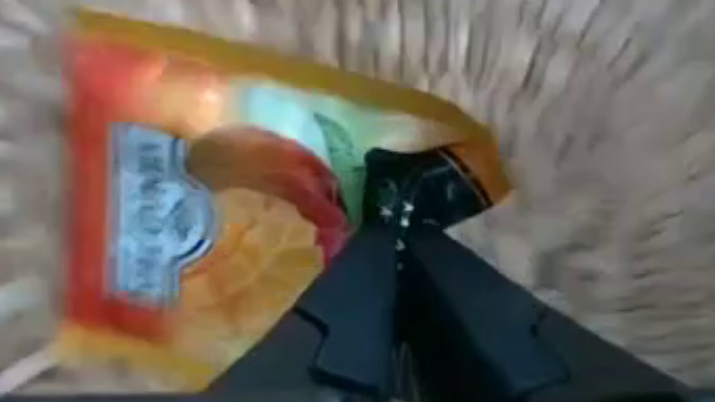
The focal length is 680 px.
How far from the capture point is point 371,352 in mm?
66

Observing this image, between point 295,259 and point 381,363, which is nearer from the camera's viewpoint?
point 381,363

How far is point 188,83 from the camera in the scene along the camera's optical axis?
11.0 centimetres

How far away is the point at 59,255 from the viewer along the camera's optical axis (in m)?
0.121

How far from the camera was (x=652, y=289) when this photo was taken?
134 millimetres

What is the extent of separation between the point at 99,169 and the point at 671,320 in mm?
111

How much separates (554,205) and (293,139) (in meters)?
0.051

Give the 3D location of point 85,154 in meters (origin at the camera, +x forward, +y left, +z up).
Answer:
(0.114, 0.046, 0.008)

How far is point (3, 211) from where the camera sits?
11.9 cm

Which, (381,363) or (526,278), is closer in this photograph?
(381,363)

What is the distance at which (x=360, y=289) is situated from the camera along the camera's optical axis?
0.264 feet

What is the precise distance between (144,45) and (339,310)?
6.1 cm

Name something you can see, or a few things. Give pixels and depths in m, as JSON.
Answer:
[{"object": "yellow-and-orange tea sachet", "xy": [184, 236], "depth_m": 0.116}]

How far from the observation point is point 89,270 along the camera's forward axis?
11.8 centimetres

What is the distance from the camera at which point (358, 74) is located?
118 mm

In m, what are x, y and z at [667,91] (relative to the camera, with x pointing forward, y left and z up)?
(0.124, -0.057, 0.020)

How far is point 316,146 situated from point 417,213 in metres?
0.020
